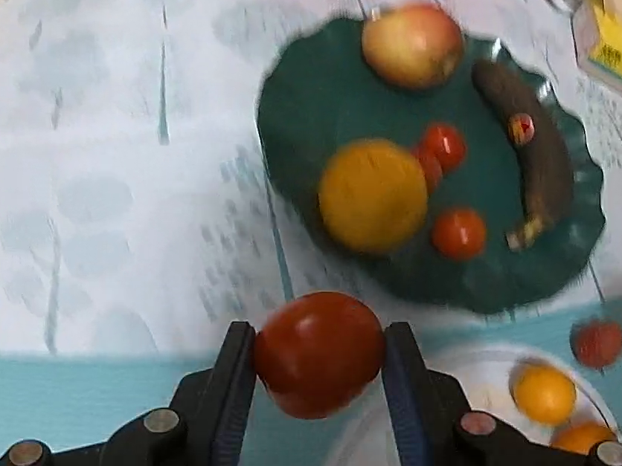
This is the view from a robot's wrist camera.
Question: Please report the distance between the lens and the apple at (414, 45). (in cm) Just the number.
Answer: 27.2

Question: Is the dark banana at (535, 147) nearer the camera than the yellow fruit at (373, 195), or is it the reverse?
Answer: yellow fruit

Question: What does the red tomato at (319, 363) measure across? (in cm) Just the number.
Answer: 3.3

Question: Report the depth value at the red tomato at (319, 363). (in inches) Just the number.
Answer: 4.1

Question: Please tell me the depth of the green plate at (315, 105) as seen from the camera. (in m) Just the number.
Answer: 0.291

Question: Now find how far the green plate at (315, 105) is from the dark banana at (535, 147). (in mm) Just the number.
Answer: 150

